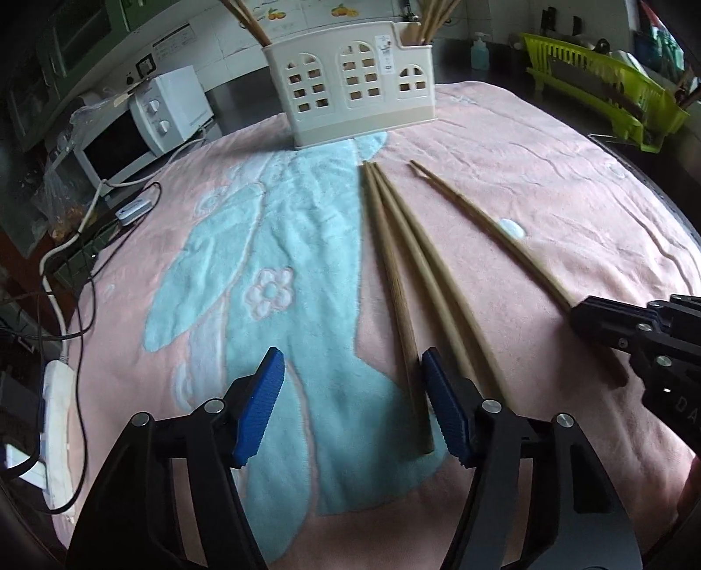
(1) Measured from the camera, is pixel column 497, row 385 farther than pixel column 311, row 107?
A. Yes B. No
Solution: B. No
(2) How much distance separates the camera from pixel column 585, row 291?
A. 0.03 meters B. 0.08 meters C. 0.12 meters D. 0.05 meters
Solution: C. 0.12 meters
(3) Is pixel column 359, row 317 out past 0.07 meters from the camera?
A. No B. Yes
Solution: B. Yes
